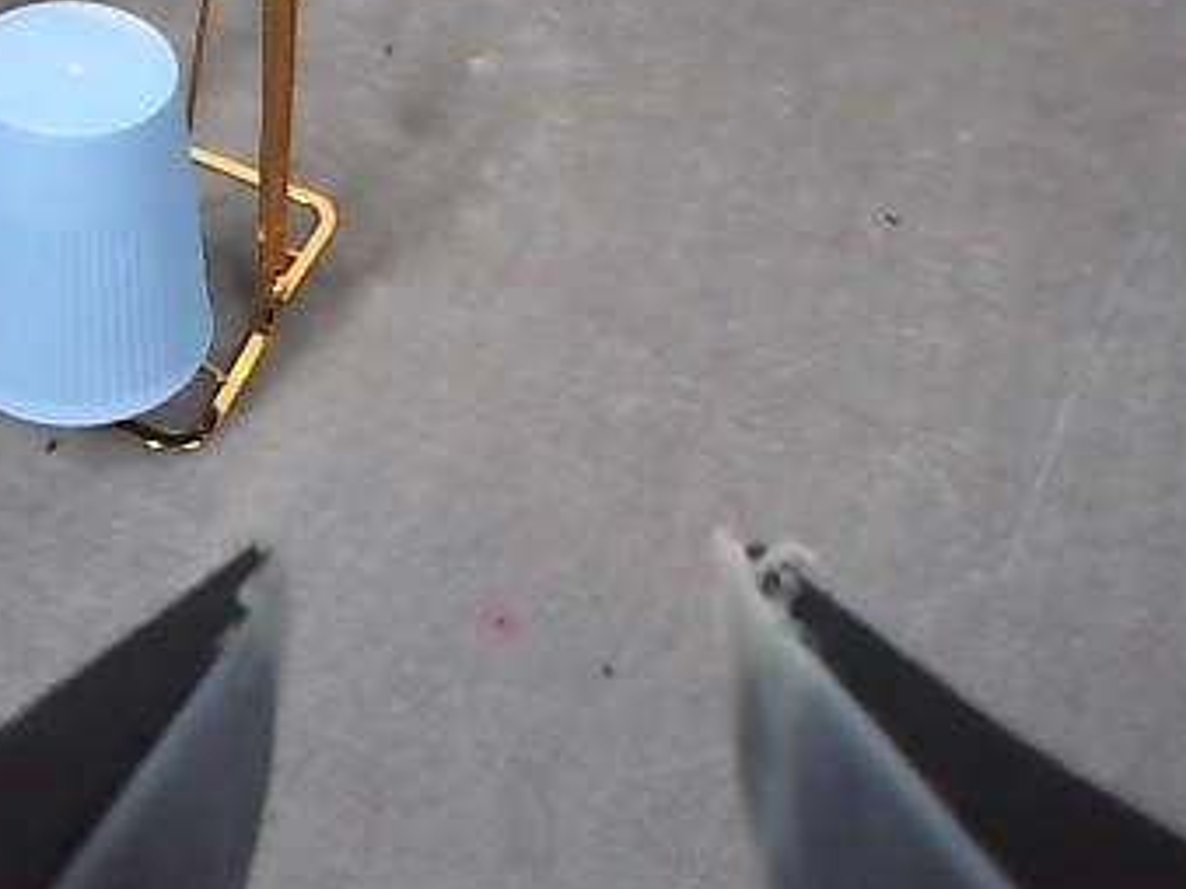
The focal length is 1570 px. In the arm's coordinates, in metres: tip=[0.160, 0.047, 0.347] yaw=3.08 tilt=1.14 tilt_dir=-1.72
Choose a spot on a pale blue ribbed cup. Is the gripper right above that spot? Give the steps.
Pale blue ribbed cup: at (78, 323)
Where the gripper would land: below the picture
Error right in the picture ≈ -0.082 m
Error up in the picture ≈ 0.232 m
Picture right, in the arm's axes = (cos(yaw), sin(yaw)) = (cos(3.08), sin(3.08)) = (-0.998, 0.062)
Picture up, in the arm's axes = (-sin(yaw), cos(yaw)) = (-0.062, -0.998)
Move = error right * picture right + error up * picture up = -0.082 * (-0.998, 0.062) + 0.232 * (-0.062, -0.998) = (0.067, -0.237) m
Goal = tip + move = (0.160, 0.047) + (0.067, -0.237) = (0.227, -0.190) m
Distance to move = sqrt(0.067^2 + (-0.237)^2) = 0.246 m
Lined up (within 0.02 m)? 0.246 >= 0.02, so no
